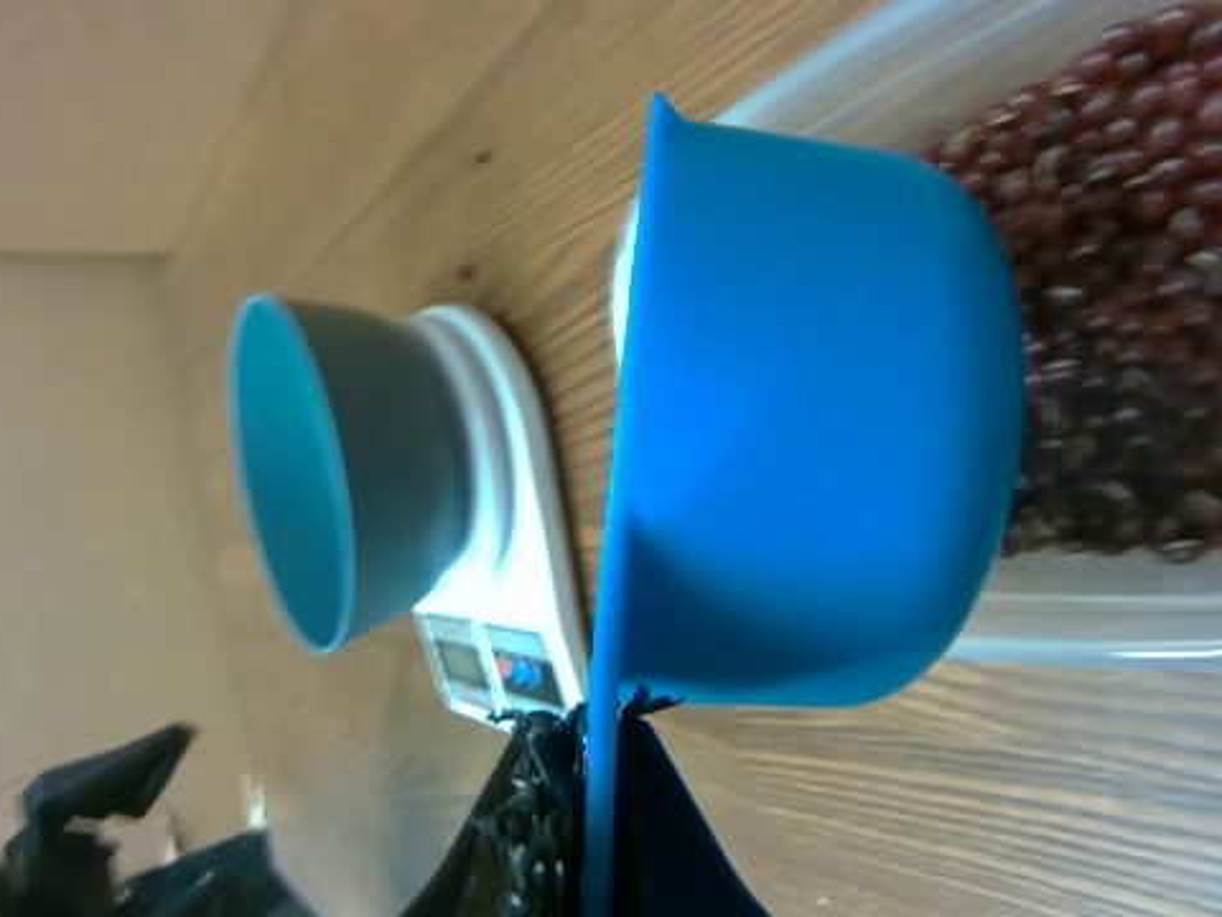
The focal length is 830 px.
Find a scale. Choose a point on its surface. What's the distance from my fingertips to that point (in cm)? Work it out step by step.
Where the fingertips would meet: at (605, 758), depth ≈ 9.5 cm
Scale: at (497, 615), depth ≈ 40.5 cm
Ahead = object depth − fingertip depth = 40.5 − 9.5 = 31.0 cm
Right of the fingertips ≈ -5.3 cm
Down from the fingertips ≈ 4.4 cm
Straight-line distance = √(ahead² + right² + down²) = √(31.0² + (-5.3)² + 4.4²) = 31.8 cm
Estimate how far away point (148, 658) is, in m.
1.038
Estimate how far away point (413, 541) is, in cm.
34.4
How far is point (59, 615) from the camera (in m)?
0.982
